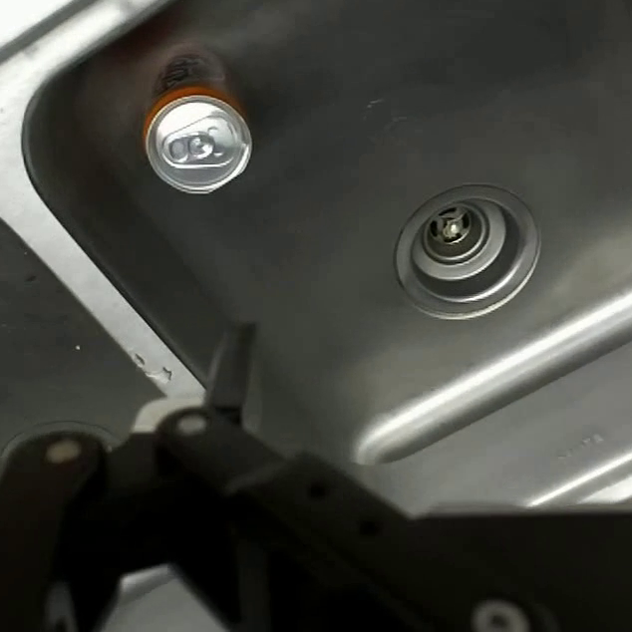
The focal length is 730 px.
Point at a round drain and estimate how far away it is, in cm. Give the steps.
Location: (468, 236)
Edge pixels: (401, 284), (531, 219)
Apparent size = sqrt((531 - 401)^2 + (284 - 219)^2) = 145 px
Actual size: about 11.1 cm
Depth = focal length * actual size / apparent size = 730 * 11.1 / 145 = 55.9 cm
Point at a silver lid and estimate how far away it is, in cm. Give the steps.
Location: (197, 142)
Edge pixels: (155, 171), (240, 114)
Apparent size = sqrt((240 - 155)^2 + (171 - 114)^2) = 102 px
Actual size: about 5.3 cm
Depth = focal length * actual size / apparent size = 730 * 5.3 / 102 = 37.9 cm
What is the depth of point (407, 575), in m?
0.076
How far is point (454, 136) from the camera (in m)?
0.512
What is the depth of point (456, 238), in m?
0.573
